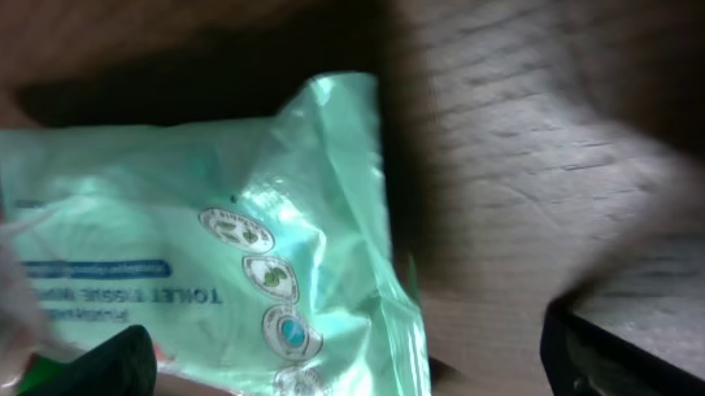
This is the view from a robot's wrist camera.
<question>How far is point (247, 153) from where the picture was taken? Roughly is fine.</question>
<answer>0.08 m</answer>
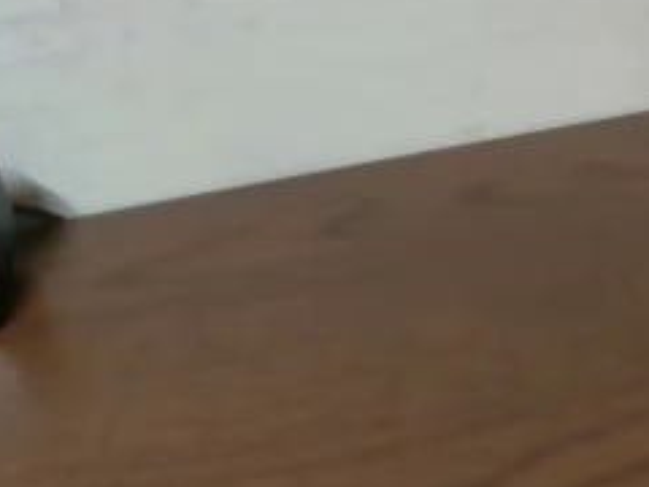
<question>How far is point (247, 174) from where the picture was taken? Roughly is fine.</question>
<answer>0.61 m</answer>
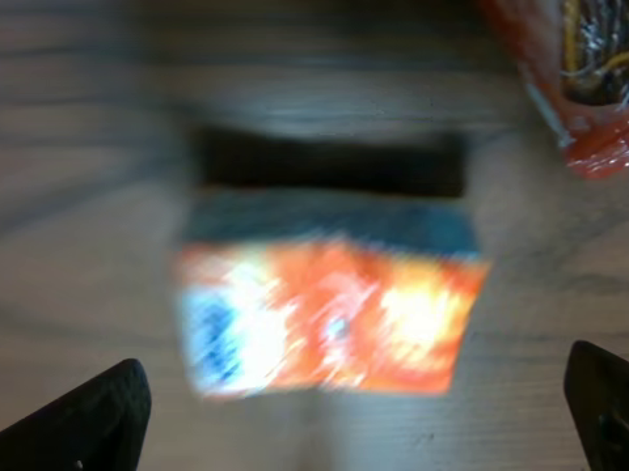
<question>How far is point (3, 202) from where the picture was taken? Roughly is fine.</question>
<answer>0.13 m</answer>
